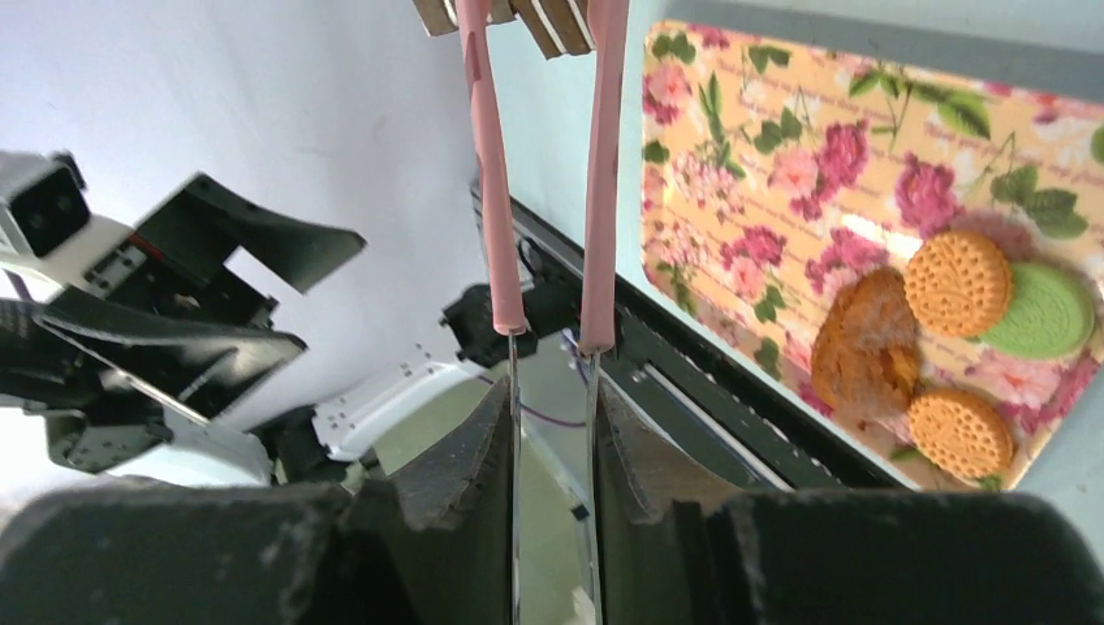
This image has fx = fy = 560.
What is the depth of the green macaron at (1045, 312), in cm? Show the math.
Physical size: about 4.1 cm
Edges: (1025, 359), (1063, 271)
Size in the image = sqrt((1063 - 1025)^2 + (359 - 271)^2) = 96 px
Depth = focal length * physical size / size in the image = 560 * 4.1 / 96 = 23.9 cm
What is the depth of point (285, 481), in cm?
61.7
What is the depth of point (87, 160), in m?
0.634
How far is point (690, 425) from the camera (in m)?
0.543
